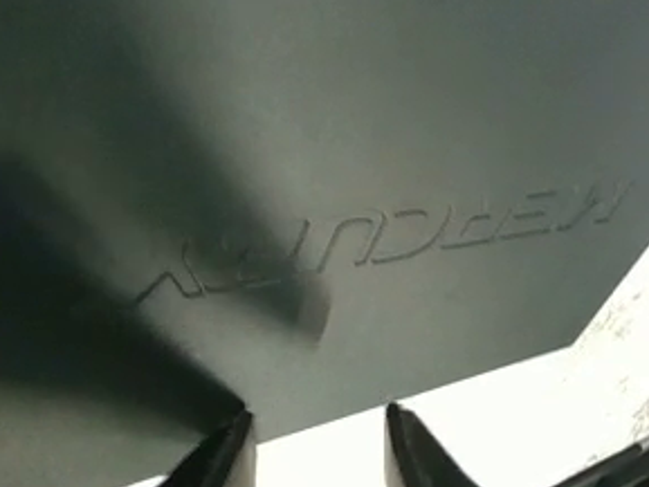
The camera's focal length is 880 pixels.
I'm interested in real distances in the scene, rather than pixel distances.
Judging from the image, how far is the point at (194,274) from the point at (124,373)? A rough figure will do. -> 0.02 meters or so.
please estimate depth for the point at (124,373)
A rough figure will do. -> I'd estimate 0.12 meters.
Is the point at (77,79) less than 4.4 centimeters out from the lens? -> no
